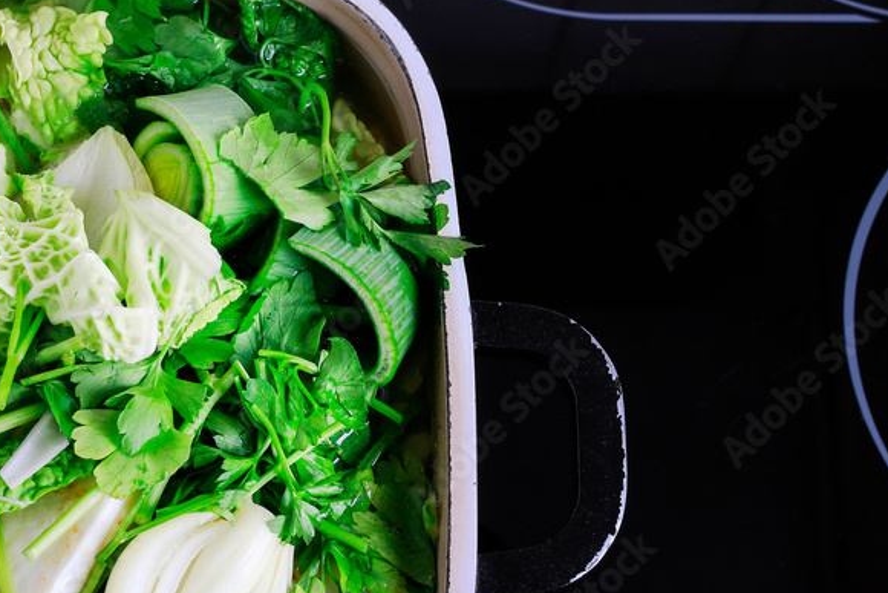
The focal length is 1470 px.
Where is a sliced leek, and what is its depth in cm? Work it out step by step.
Pixel: (216, 172)
Endpoints: (189, 91), (242, 235)
Size in pixels = sqrt((242 - 189)^2 + (235 - 91)^2) = 153 px
Real size ≈ 4.4 cm
Depth = focal length * real size / size in pixels = 1470 * 4.4 / 153 = 42.3 cm
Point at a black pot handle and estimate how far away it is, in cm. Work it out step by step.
Pixel: (593, 451)
Endpoints: (556, 313), (565, 586)
Size in pixels = sqrt((565 - 556)^2 + (586 - 313)^2) = 273 px
Real size ≈ 8.1 cm
Depth = focal length * real size / size in pixels = 1470 * 8.1 / 273 = 43.6 cm
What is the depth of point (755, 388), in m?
0.51
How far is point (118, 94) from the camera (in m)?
0.46
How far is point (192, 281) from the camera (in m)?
0.39
